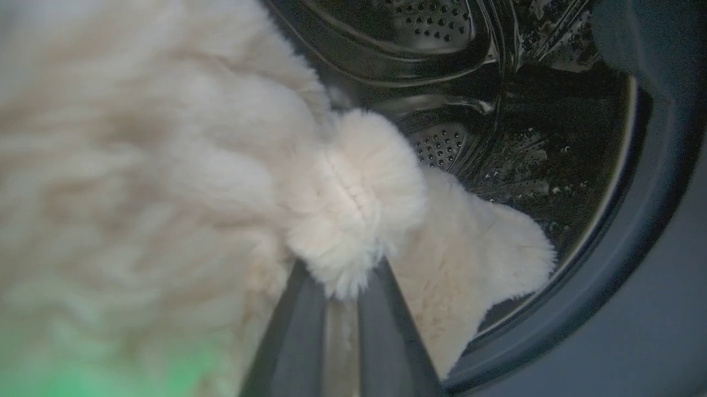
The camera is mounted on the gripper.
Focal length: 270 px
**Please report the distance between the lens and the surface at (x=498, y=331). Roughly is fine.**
Around 0.19 m

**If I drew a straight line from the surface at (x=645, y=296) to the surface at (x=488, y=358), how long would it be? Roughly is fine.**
Around 0.10 m

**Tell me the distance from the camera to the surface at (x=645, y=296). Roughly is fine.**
Around 0.13 m

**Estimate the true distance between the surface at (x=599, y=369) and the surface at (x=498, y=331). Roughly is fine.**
Around 0.06 m

